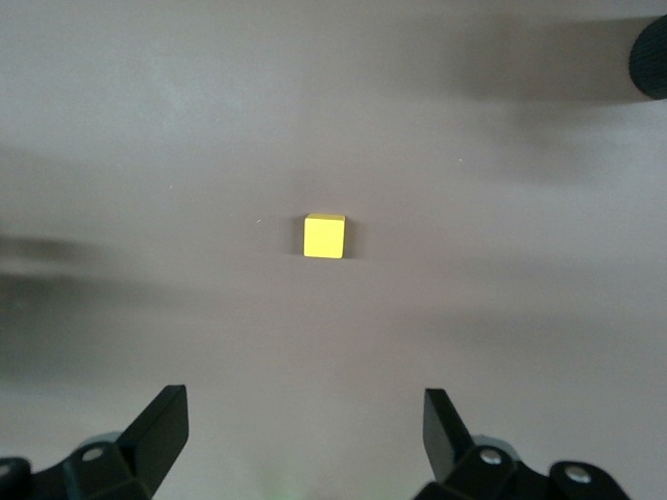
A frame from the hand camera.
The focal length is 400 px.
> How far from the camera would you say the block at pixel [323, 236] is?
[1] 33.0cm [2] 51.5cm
2
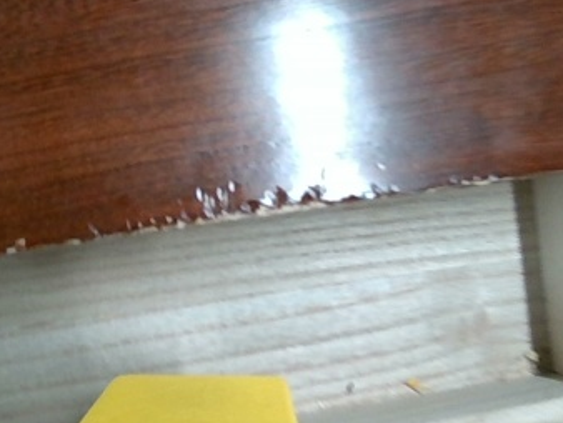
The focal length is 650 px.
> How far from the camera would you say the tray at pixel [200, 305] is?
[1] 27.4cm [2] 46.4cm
1
